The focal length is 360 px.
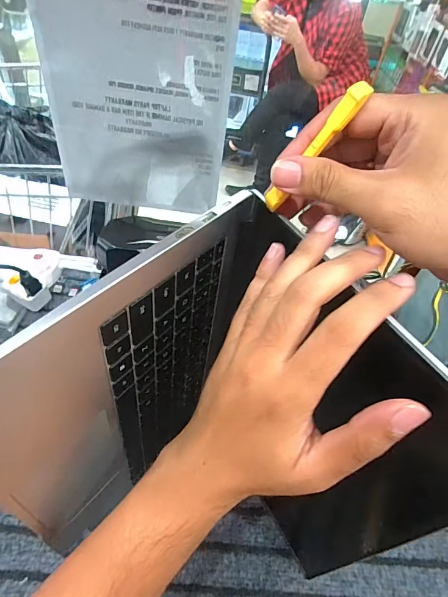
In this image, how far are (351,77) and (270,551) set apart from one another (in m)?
2.15

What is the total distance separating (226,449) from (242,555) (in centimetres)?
25.0

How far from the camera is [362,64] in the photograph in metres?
1.87

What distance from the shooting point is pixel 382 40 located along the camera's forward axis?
221.9 centimetres

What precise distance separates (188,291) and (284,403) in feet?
0.34

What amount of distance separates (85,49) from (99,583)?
0.48 m

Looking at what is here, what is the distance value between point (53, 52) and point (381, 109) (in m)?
0.39

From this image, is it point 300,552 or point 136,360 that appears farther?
point 300,552

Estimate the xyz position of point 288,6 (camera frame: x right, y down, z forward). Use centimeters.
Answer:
(32.8, -148.7, 185.1)

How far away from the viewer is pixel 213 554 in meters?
0.37

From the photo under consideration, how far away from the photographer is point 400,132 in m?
0.18

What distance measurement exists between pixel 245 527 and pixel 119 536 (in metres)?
0.21

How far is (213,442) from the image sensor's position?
0.21 m

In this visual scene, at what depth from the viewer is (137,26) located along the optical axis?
0.38m

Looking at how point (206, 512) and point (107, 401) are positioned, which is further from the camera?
point (107, 401)

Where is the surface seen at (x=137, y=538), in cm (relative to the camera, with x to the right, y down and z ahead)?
(-5.2, 14.3, 21.7)

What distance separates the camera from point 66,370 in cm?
17.8

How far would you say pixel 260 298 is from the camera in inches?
7.89

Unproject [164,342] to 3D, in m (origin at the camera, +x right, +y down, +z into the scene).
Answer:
(-0.042, 0.031, 0.255)

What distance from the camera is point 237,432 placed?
198mm

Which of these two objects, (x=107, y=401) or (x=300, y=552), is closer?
(x=107, y=401)

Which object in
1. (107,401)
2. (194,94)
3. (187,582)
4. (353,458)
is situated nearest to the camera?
(353,458)

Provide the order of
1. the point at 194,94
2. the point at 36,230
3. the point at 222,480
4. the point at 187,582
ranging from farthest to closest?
the point at 36,230, the point at 194,94, the point at 187,582, the point at 222,480
